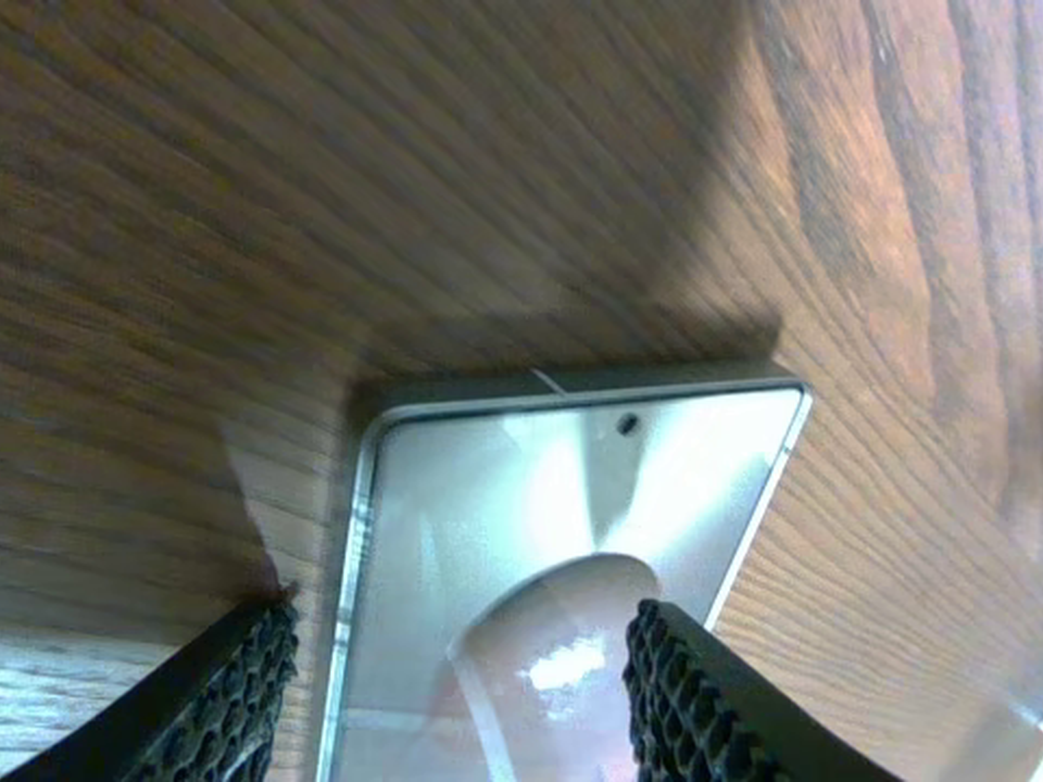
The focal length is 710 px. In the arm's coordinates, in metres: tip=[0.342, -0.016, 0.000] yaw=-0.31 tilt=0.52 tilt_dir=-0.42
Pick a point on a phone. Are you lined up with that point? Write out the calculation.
Phone: at (531, 470)
Spot straight below the gripper: (427, 607)
Gap right in the picture: about 0.015 m
Gap up in the picture: about 0.019 m
Picture right, in the arm's axes = (cos(yaw), sin(yaw)) = (cos(-0.31), sin(-0.31)) = (0.952, -0.305)
Picture up, in the arm's axes = (-sin(yaw), cos(yaw)) = (0.305, 0.952)
Move = gap right * picture right + gap up * picture up = 0.015 * (0.952, -0.305) + 0.019 * (0.305, 0.952) = (0.020, 0.014) m
New position = tip + move = (0.342, -0.016) + (0.020, 0.014) = (0.362, -0.002) m
Length of the move = sqrt(0.020^2 + 0.014^2) = 0.024 m
Lined up (within 0.02 m)? 0.024 >= 0.02, so no
